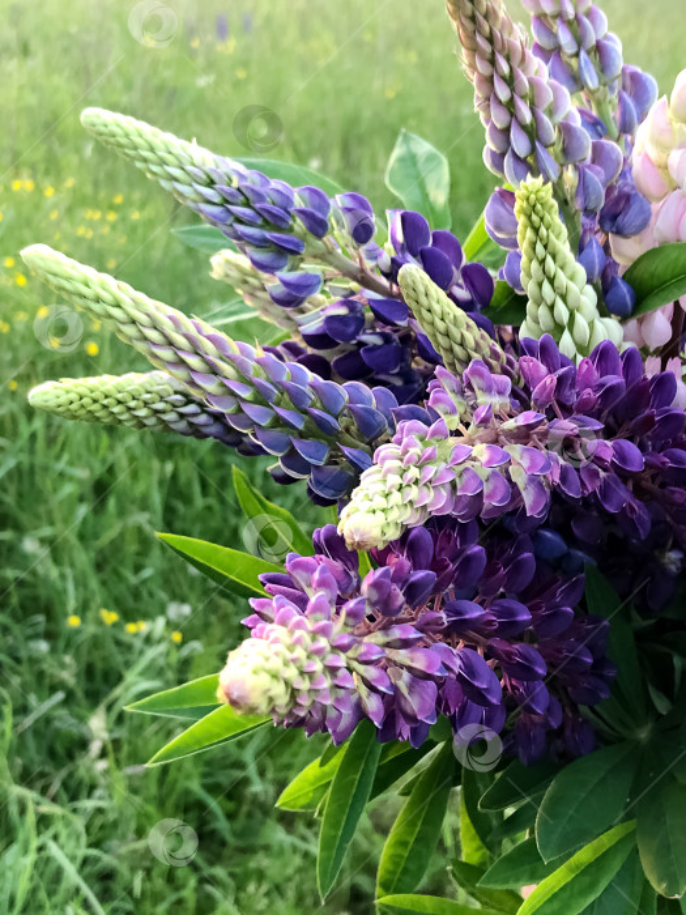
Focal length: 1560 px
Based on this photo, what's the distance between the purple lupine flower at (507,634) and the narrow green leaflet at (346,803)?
~11.2 cm

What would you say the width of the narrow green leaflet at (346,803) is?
~1.5 cm

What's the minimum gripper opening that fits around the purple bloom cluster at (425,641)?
~7.9 cm

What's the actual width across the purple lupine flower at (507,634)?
~6.7 cm

